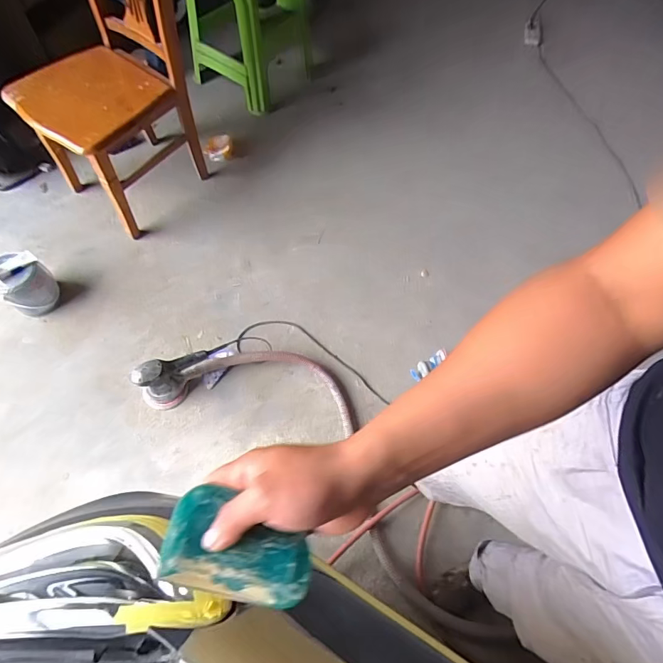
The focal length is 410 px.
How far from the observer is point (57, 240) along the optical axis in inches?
62.55

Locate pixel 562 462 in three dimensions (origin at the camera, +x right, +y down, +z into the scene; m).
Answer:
(0.273, 0.157, 0.486)

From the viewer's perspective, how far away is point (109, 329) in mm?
1397

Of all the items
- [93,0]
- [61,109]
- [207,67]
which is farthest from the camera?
[207,67]

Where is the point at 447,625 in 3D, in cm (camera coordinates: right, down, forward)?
(29.3, 75.3, 101.7)

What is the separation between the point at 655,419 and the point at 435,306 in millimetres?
1124

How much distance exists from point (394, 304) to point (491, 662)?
1.064 m

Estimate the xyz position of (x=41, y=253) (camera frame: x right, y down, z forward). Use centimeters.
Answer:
(-106.1, -27.9, 148.7)

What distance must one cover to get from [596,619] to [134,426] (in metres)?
1.191

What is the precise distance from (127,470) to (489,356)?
3.868 feet

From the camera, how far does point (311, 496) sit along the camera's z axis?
251mm

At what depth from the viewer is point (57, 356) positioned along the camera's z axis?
1351mm

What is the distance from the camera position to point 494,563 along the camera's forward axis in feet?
3.223

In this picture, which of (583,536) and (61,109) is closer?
(583,536)

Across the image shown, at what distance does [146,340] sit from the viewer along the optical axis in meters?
1.373

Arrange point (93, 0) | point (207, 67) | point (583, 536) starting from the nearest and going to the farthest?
point (583, 536), point (93, 0), point (207, 67)

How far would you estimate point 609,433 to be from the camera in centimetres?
44.8

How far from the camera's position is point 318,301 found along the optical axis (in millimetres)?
1479

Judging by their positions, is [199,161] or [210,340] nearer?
[210,340]

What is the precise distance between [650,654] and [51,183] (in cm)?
216.3

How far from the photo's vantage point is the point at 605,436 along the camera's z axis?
451mm

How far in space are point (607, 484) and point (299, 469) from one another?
1.245 feet
